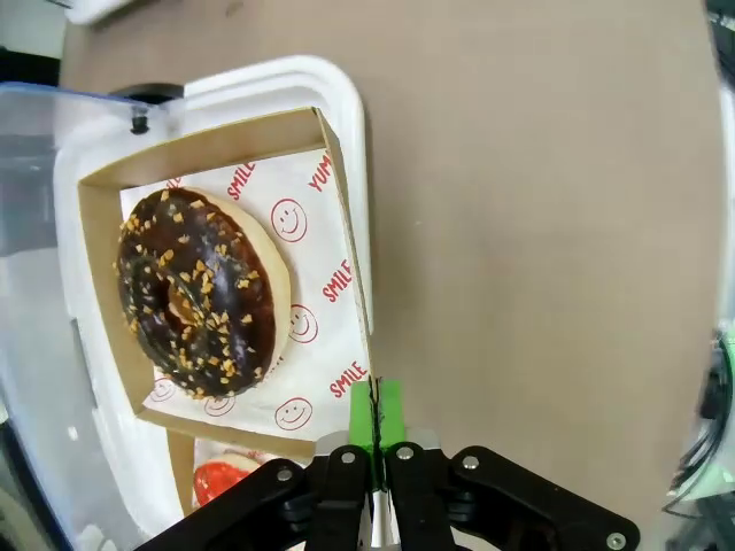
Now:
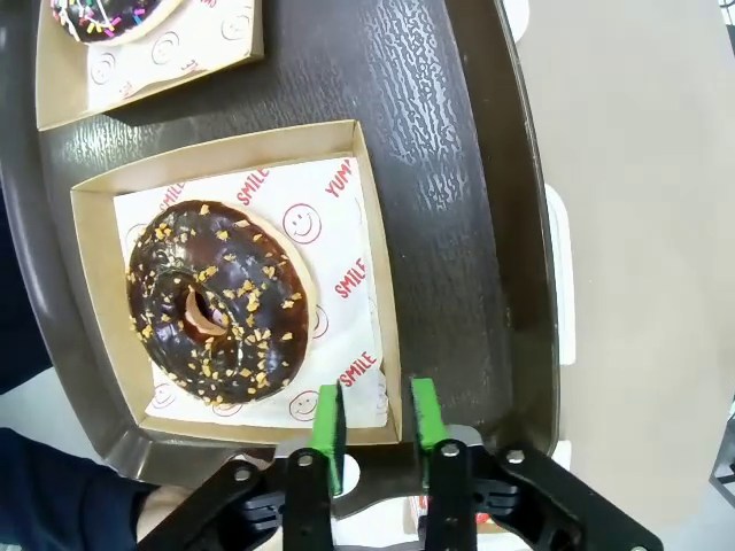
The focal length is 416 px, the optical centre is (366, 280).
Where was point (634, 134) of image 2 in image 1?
[497, 18]
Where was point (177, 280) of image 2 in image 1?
moved
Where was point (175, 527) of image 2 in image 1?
on the gripper
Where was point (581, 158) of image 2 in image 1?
[409, 47]
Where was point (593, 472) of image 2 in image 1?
hidden
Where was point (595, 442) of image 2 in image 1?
hidden
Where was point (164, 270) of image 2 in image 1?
moved
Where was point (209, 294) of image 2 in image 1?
moved
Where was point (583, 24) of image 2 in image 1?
out of view
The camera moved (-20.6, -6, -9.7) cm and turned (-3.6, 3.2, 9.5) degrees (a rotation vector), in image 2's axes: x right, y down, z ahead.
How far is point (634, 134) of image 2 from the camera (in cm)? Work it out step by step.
Same point in image 1: (497, 18)
Lens distortion: too large to triangulate
Depth ≈ 31.4 cm
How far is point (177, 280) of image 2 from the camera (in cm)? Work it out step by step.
Same point in image 1: it moved, so can't triangulate
Depth ≈ 15.5 cm
